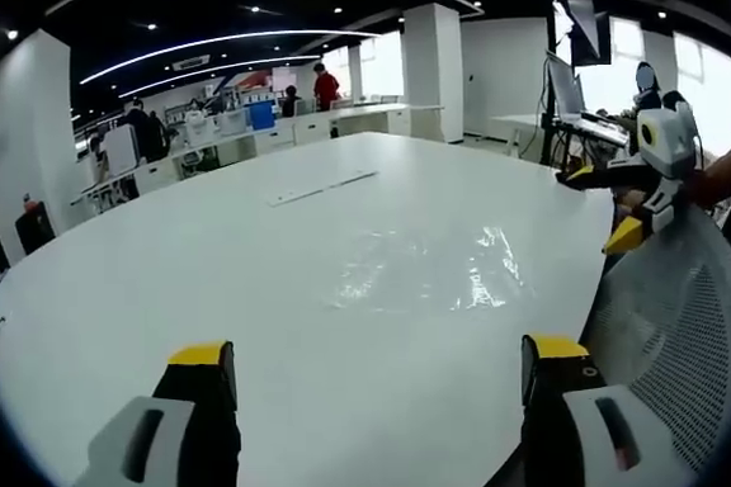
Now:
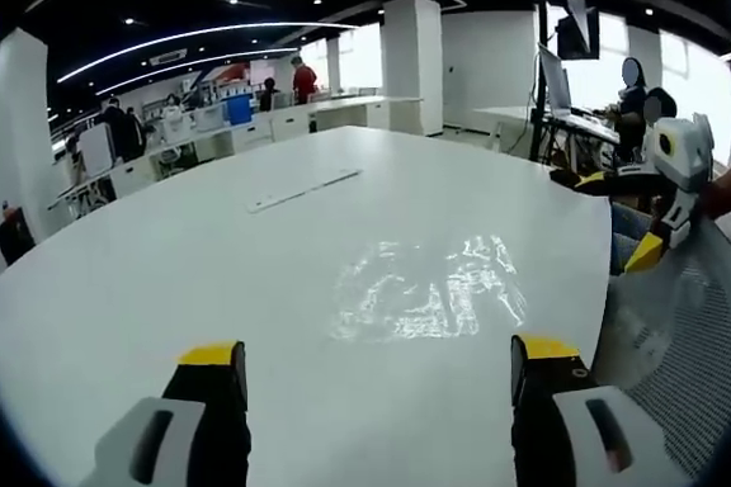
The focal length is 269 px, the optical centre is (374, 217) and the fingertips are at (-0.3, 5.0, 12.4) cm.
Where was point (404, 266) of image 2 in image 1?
[413, 261]
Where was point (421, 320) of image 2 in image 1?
[427, 314]
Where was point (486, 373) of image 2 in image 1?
[489, 371]
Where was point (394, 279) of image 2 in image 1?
[402, 273]
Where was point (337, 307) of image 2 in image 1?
[345, 301]
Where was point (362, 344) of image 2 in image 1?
[370, 337]
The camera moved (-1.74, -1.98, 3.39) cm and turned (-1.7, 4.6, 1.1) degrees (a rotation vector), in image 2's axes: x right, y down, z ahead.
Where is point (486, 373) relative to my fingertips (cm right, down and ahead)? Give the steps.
In image 1: (489, 371)
Lens distortion: too large to triangulate
Estimated depth ≈ 19.8 cm
Right of the camera ≈ 10.1 cm
Down from the camera ≈ 14.1 cm
From the fingertips = (right, down, depth) − fingertips = (10.1, 14.1, 19.8) − (-0.3, 5.0, 12.4) = (10.4, 9.1, 7.4) cm
Between the fingers? no
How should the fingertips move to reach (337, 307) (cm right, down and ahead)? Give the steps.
In image 1: (345, 301)
Lens distortion: too large to triangulate
Estimated depth ≈ 28.5 cm
Right of the camera ≈ -4.2 cm
Down from the camera ≈ 10.0 cm
From the fingertips = (right, down, depth) − fingertips = (-4.2, 10.0, 28.5) − (-0.3, 5.0, 12.4) = (-3.9, 5.0, 16.1) cm
Between the fingers? no
